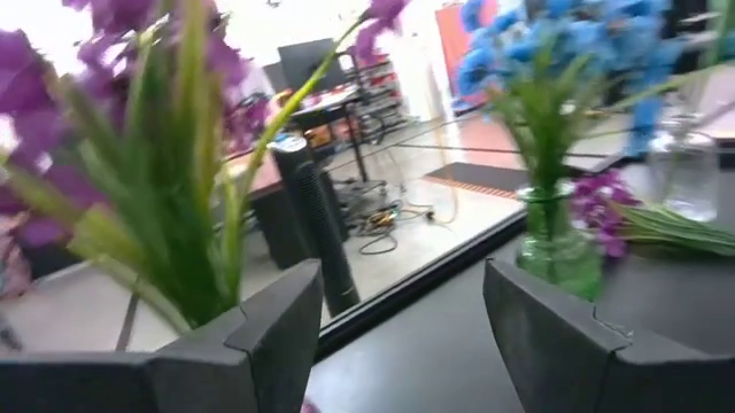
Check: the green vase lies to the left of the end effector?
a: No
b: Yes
a: No
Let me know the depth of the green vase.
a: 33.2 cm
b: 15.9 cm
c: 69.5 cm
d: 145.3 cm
a: 33.2 cm
